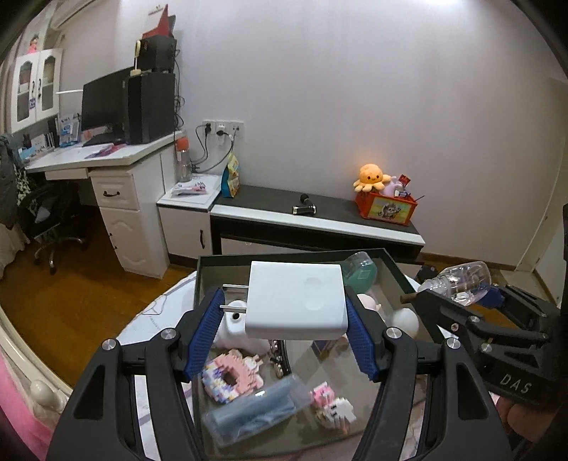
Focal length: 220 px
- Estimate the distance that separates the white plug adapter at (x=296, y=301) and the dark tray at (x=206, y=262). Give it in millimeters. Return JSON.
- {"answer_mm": 196}
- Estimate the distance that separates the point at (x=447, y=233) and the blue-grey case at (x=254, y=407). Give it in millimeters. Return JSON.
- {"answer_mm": 1910}
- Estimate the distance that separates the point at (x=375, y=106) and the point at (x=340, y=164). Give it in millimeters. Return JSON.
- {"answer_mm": 419}
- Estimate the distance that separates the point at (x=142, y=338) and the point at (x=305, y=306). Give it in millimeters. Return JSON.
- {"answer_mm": 229}
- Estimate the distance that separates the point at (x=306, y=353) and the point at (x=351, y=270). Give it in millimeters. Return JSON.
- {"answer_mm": 126}
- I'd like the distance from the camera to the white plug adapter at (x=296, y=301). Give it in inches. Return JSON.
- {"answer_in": 4.0}
